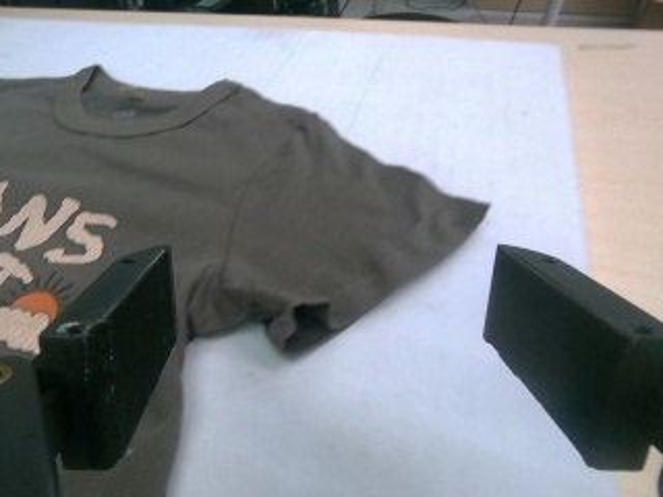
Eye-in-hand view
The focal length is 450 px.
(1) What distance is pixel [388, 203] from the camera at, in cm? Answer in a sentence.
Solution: Pixel [388, 203] sits 23.0 cm from the camera.
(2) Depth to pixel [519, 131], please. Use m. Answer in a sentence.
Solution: Looking through the camera, pixel [519, 131] is about 0.273 m away.
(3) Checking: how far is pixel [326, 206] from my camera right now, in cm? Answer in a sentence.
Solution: Pixel [326, 206] lies at roughly 23.0 cm from the camera.
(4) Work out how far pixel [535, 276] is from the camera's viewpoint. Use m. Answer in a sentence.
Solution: In this image, the depth of pixel [535, 276] is roughly 0.088 m.
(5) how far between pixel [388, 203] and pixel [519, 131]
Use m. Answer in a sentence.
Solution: A straight line from pixel [388, 203] to pixel [519, 131] would be 0.102 m long.
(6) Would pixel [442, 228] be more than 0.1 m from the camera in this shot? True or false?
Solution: true
